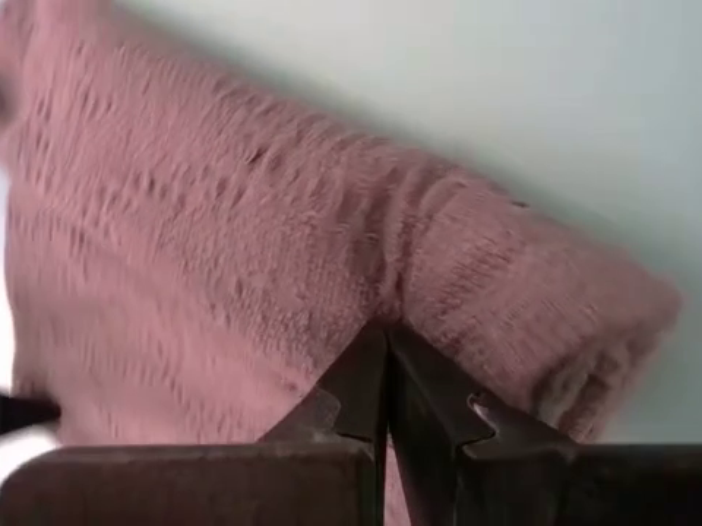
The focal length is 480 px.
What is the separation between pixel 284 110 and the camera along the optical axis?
11.0cm

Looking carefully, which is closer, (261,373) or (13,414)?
(261,373)

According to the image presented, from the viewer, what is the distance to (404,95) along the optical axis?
0.320 feet

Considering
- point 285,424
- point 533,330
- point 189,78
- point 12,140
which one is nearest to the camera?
point 285,424

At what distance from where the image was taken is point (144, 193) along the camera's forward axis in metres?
0.14

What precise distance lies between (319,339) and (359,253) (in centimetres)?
2.4

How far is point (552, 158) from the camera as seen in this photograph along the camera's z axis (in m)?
0.08

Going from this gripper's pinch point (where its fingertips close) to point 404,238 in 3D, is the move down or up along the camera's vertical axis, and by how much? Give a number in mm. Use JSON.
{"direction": "up", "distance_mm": 25}

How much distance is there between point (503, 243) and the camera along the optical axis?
89 mm

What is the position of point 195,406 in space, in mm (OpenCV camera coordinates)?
(-47, 44, 142)

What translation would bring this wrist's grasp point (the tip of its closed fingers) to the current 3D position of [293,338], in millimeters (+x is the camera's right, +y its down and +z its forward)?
(-22, -2, 6)

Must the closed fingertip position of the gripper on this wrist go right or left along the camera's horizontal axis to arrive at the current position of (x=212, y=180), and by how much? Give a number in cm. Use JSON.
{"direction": "left", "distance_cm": 4.3}

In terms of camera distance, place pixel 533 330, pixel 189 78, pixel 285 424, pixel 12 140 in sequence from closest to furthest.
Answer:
pixel 285 424
pixel 533 330
pixel 189 78
pixel 12 140

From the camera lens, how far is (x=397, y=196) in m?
0.10

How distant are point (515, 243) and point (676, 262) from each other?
2.5 centimetres

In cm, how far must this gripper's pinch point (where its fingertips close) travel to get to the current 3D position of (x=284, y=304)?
2.7

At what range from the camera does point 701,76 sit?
0.227ft

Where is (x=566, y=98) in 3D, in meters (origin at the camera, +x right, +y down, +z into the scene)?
(0.036, -0.028, 0.080)

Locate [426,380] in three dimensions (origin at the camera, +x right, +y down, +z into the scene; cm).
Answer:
(1.2, 1.9, 7.7)

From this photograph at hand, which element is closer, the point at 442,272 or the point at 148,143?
the point at 442,272

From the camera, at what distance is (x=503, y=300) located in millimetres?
91

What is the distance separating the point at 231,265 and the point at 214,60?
54 mm

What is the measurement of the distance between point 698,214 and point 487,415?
4.6cm

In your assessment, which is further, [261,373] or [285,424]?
[261,373]

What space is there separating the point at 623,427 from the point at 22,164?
0.20 metres

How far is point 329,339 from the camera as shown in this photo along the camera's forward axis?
0.11 m

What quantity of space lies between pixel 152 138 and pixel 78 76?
4.0 cm
